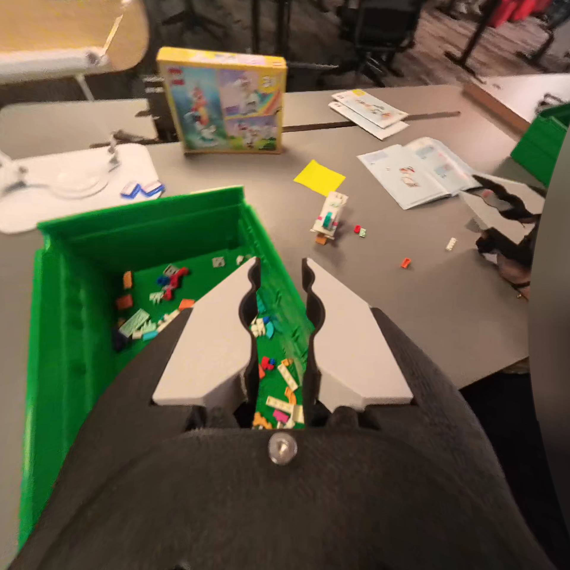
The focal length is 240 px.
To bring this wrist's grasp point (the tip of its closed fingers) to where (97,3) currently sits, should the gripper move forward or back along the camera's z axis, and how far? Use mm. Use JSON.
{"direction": "forward", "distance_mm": 115}

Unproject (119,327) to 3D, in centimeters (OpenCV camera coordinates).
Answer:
(-19.9, 5.2, 28.7)

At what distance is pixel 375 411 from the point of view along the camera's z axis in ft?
0.20

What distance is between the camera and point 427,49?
295.9 cm

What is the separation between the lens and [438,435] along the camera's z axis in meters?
0.06

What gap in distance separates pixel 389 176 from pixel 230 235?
367 mm

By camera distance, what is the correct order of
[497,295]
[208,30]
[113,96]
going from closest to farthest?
1. [497,295]
2. [113,96]
3. [208,30]

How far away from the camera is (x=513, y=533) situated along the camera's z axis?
0.04m

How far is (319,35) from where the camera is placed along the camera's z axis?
9.121ft

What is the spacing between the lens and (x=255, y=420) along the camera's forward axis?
0.26 meters

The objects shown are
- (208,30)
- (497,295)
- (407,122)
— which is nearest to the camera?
(497,295)

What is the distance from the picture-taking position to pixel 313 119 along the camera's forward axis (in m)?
0.58

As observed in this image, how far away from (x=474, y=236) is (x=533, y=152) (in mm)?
322

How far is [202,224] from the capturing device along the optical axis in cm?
31.2

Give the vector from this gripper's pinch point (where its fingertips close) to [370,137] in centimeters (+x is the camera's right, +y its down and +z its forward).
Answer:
(20.3, -33.5, 41.8)

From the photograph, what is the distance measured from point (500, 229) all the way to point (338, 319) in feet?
1.20

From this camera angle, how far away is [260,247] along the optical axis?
0.28 m

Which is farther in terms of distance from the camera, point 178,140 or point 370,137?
point 370,137

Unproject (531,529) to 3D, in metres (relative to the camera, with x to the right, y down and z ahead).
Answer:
(0.248, 0.246, 0.241)

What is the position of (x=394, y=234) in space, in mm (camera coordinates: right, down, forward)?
(194, -89, 424)

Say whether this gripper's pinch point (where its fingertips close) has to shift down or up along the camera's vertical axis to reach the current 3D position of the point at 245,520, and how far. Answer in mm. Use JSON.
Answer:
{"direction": "down", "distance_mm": 55}

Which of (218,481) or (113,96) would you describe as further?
(113,96)

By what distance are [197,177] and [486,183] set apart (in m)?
0.46

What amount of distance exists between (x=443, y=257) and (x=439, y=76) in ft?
11.15

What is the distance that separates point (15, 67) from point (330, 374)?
0.43m

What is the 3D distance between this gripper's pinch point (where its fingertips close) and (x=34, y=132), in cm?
61.5

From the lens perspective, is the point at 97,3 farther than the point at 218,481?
Yes
